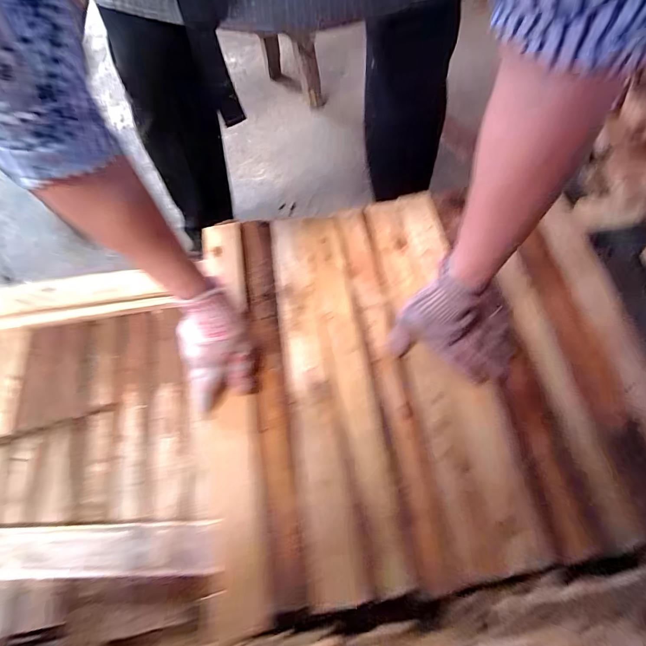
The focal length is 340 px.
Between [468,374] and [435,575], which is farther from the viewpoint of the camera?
[468,374]

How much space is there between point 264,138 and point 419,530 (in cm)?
103.4

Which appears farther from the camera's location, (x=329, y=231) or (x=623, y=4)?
(x=329, y=231)

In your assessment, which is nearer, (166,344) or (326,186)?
(166,344)

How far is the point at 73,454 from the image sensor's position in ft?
1.56

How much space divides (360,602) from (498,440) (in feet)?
0.76

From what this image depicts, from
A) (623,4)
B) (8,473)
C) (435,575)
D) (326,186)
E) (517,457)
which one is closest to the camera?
(623,4)

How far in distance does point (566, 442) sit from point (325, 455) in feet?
0.94

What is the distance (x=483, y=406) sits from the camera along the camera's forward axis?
0.42 m

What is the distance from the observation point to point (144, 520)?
433mm

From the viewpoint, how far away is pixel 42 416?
0.50 m

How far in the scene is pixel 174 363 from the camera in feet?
1.72

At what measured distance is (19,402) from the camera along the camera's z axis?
20.08 inches

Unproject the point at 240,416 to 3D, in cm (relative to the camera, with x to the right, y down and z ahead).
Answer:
(-10.4, 11.8, 43.3)

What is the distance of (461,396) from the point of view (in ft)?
1.40

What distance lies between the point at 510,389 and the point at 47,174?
1.695ft

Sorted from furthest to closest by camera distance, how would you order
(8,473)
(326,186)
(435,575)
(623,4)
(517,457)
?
(326,186)
(8,473)
(517,457)
(435,575)
(623,4)

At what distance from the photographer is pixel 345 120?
1027 millimetres

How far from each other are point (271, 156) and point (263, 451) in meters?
0.85

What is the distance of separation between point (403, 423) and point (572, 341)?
9.95 inches

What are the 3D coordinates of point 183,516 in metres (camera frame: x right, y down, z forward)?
(-0.175, 0.242, 0.430)

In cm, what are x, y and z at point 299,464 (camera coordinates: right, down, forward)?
(-2.7, 16.7, 40.7)

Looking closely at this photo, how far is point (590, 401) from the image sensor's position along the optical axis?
42.9 cm
